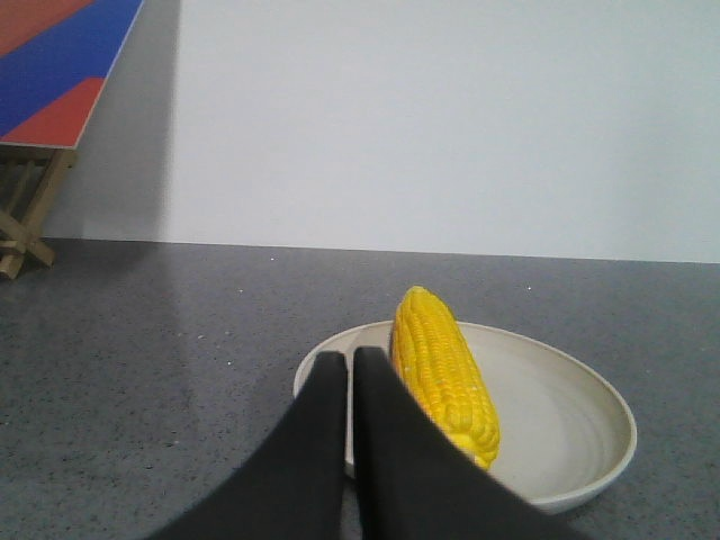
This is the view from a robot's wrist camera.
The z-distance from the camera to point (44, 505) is 11 inches.
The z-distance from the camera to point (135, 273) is 23 inches.
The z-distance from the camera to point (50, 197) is 23 inches.
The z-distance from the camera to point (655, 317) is 21 inches.
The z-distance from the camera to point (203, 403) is 14 inches.
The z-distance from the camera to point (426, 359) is 13 inches.
